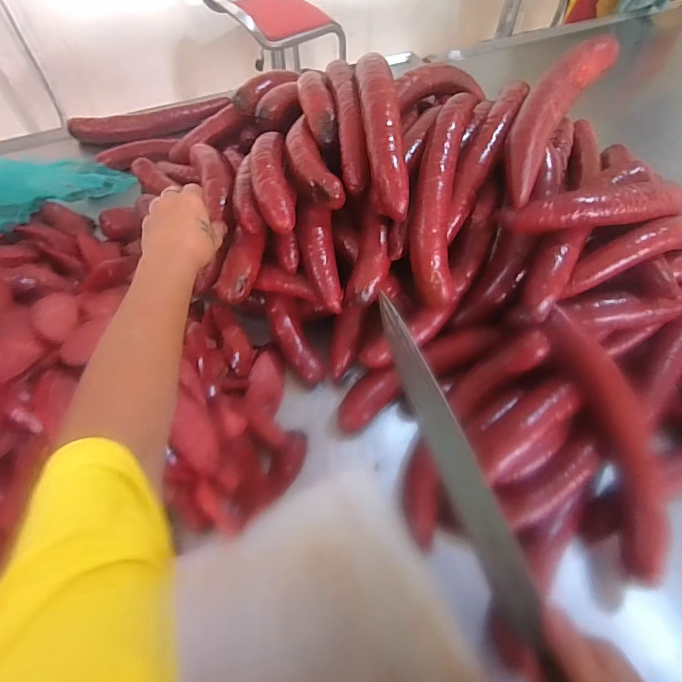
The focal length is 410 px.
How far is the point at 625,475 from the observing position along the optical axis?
1.317ft

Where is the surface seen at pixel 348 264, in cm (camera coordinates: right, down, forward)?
(1.1, -9.4, 49.6)

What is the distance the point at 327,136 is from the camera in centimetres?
47.8

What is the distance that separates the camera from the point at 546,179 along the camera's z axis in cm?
43.6

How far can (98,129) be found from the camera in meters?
0.725

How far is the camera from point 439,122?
433 millimetres

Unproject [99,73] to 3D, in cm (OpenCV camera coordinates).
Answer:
(-93.4, -104.2, 159.2)

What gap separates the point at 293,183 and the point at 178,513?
1.220 ft

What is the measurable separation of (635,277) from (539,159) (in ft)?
0.524

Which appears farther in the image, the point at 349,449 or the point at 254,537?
the point at 349,449

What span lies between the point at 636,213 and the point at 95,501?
0.484m

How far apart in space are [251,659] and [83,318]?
1.192 feet

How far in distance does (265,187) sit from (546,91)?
0.317 metres

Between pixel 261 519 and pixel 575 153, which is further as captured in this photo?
pixel 575 153

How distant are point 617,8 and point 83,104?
182.6 cm

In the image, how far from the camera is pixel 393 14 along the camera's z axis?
1.938 m

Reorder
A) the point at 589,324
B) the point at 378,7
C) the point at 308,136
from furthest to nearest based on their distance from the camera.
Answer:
the point at 378,7 → the point at 308,136 → the point at 589,324

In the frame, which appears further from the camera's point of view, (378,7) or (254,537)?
(378,7)

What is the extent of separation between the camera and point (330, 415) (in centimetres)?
51.0

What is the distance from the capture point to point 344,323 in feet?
1.664

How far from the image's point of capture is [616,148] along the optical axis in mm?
531

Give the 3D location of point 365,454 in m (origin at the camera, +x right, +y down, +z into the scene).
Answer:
(0.030, 0.128, 0.484)

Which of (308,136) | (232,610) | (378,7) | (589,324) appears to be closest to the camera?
(232,610)
